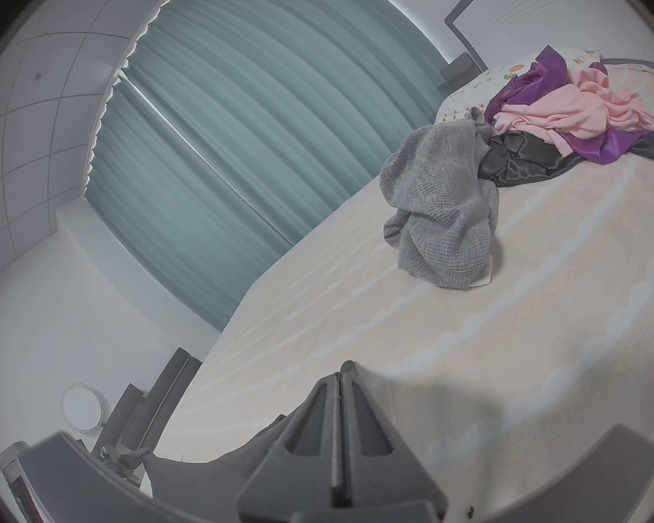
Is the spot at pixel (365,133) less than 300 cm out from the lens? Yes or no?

Yes

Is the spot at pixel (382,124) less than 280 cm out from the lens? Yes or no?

Yes

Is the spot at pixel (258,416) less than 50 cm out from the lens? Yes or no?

Yes

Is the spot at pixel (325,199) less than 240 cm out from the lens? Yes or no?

Yes

